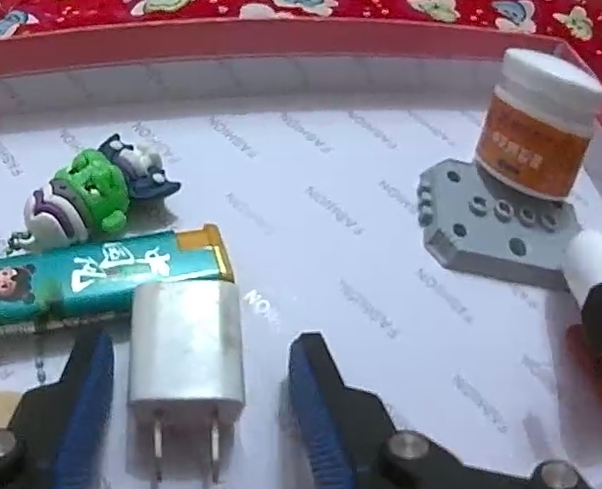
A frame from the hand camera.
Along the viewing direction, how far away is the spot at (523, 333)?
15.4 cm

So how far away from us is the spot at (76, 204) in this picture?
13.0 cm

If I'm looking through this camera, how far away is the spot at (209, 369)?
10.5 cm

